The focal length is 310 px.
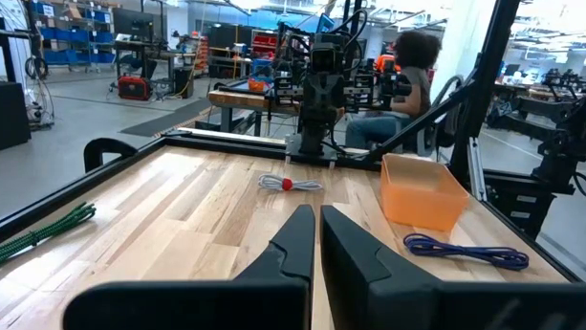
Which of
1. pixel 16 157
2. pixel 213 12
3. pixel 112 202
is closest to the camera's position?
pixel 112 202

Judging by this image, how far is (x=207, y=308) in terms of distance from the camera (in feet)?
0.12

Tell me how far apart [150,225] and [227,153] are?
35.6 centimetres

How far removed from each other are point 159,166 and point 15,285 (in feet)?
1.15

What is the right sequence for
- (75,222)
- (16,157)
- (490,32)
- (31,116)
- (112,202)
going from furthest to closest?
(31,116), (16,157), (490,32), (112,202), (75,222)

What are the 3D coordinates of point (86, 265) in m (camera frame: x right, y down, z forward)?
(-0.233, 0.114, 0.348)

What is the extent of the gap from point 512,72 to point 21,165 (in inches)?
230.23

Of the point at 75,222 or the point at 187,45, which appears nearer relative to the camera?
the point at 75,222

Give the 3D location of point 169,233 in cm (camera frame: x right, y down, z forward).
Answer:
(-16.9, 9.4, 42.3)

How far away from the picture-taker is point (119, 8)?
4.91 meters

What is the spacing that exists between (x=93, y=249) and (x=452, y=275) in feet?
1.49

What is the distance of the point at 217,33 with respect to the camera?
4.98 m

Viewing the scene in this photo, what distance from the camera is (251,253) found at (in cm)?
40.2

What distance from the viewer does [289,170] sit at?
702mm

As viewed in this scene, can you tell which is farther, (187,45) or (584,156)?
(187,45)

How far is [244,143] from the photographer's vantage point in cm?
83.0

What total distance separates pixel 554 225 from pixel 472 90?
7.888 ft

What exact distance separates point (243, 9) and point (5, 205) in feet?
13.37

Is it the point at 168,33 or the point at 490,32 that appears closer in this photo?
the point at 490,32

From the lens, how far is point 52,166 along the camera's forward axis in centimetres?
246.2

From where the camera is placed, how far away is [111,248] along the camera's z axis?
0.38m

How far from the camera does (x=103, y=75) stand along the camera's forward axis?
590.6cm

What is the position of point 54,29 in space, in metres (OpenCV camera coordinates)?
(-3.711, -2.107, 4.797)
